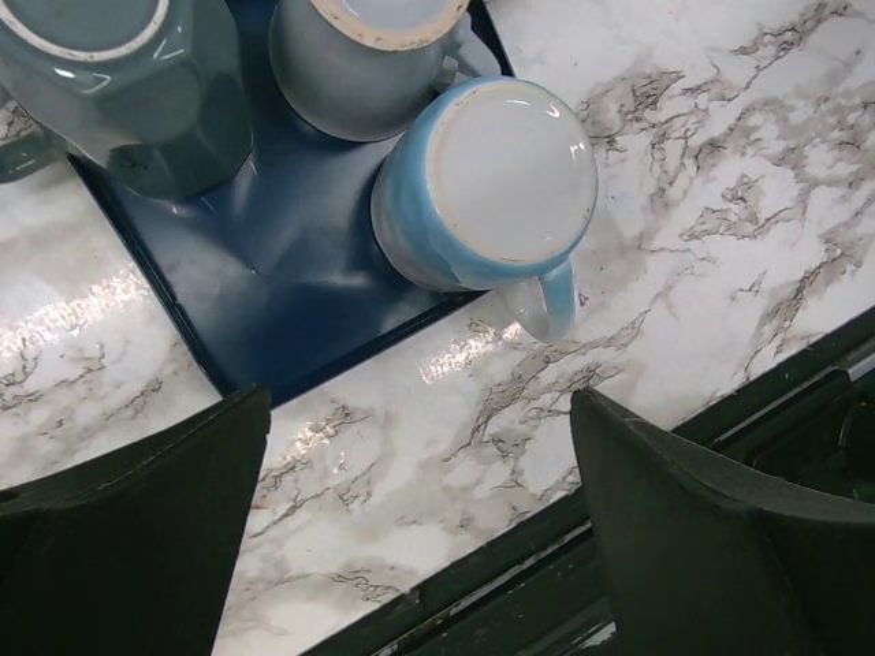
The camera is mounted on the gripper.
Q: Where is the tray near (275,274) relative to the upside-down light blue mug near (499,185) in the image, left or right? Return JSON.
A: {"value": "left"}
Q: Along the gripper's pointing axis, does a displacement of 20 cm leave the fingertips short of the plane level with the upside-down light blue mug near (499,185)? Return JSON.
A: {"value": false}
